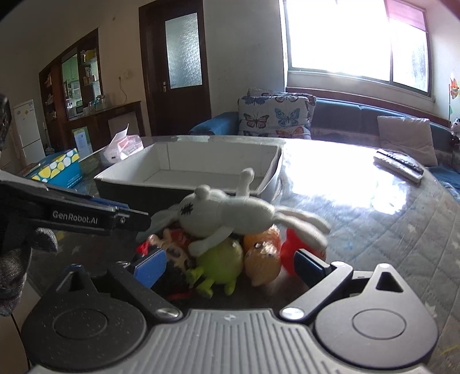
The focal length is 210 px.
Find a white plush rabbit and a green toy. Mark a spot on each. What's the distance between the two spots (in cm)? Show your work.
White plush rabbit: pixel (210, 215), depth ≈ 19.8 cm
Green toy: pixel (221, 264), depth ≈ 19.4 cm
Difference across the image ≈ 4.7 cm
Depth difference = 19.8 - 19.4 = 0.4 cm
Total distance = sqrt(difference across the image^2 + depth difference^2) = sqrt(4.7^2 + 0.4^2) = 4.7 cm
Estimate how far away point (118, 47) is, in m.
1.980
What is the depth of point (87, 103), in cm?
268.8
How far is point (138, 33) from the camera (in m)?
1.840
